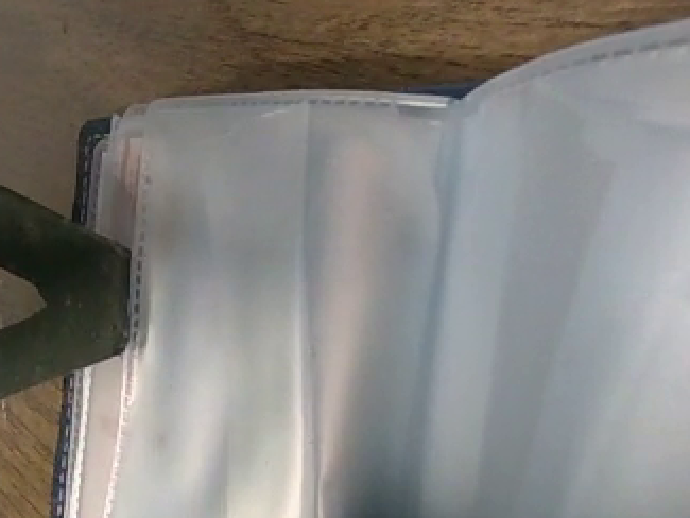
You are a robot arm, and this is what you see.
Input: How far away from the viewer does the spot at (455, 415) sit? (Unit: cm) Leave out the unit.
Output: 9.1
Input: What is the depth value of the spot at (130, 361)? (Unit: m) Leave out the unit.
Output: 0.130
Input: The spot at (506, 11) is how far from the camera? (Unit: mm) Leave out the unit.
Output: 96
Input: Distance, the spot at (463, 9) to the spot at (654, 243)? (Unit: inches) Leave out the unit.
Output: 1.5
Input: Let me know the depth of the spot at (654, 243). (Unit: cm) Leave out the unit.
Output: 7.7
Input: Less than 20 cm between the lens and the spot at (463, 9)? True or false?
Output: true
